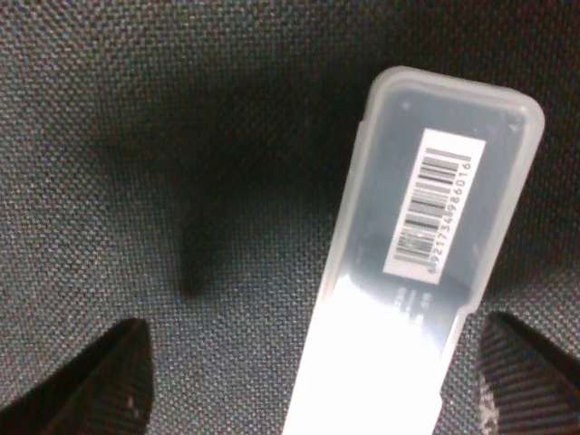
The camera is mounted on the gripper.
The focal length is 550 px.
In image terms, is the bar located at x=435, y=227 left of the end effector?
no
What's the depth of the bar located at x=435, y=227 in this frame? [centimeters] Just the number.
12
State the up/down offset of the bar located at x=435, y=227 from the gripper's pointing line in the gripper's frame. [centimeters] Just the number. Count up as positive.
3
